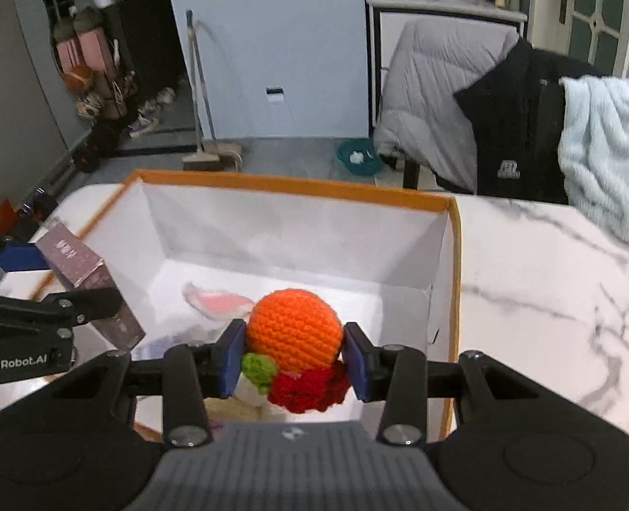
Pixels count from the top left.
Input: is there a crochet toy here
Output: Yes.
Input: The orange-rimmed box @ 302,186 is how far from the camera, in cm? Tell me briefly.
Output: The distance from the camera to the orange-rimmed box @ 302,186 is 28.8 centimeters.
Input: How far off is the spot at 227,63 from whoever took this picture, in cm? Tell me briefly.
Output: Relative to the camera, the spot at 227,63 sits at a depth of 158.7 centimeters.
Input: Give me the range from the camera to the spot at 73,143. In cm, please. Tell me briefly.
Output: The z-distance from the camera to the spot at 73,143 is 215.8 centimeters.
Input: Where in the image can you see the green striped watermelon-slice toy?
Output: This photo doesn't show any green striped watermelon-slice toy.
